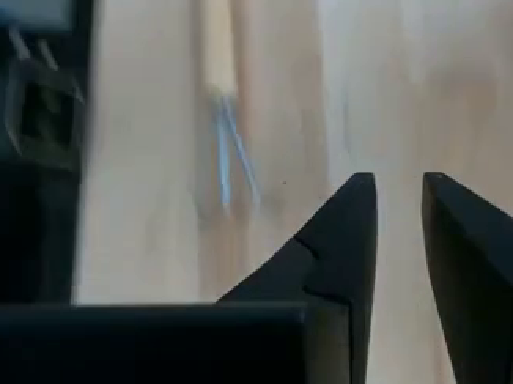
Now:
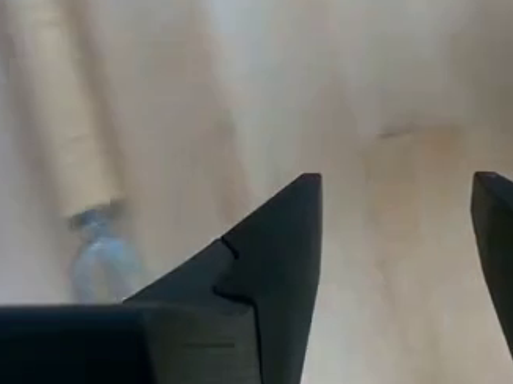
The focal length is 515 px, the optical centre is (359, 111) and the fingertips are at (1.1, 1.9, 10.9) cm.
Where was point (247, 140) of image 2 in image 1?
[330, 72]
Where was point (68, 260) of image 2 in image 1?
[203, 126]
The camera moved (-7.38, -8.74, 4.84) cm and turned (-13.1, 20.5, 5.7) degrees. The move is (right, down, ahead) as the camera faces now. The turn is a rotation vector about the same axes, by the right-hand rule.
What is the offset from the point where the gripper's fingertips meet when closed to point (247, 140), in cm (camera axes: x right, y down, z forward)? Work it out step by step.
In image 1: (330, 72)
Lens distortion: small
Corrected for the turn = (330, 72) rotated by (13.1, -20.5, -5.7) degrees = (115, -48)
Parallax in y = -48 - 140 = -188 px
Pixels from centre = -48 - 111 = -159 px
Depth = (focal length * move down - pixels from centre * move ahead) / parallax = (515 * (-8.74) - (-159) * 4.84) / (-188) = (-4501.1 - (-769.56)) / (-188) = -3731.54 / (-188) = 19.8 cm
Right of the camera = (x - centre x) * depth / focal length = (247 - 359) * 19.8 / 515 = -4.3 cm
Down from the camera = (y - centre y) * depth / focal length = (140 - 111) * 19.8 / 515 = 1.1 cm
From the fingertips = (right, down, depth) - fingertips = (-4.3, 1.1, 19.8) - (1.1, 1.9, 10.9) = (-5.4, -0.8, 8.9) cm
Between the fingers? no
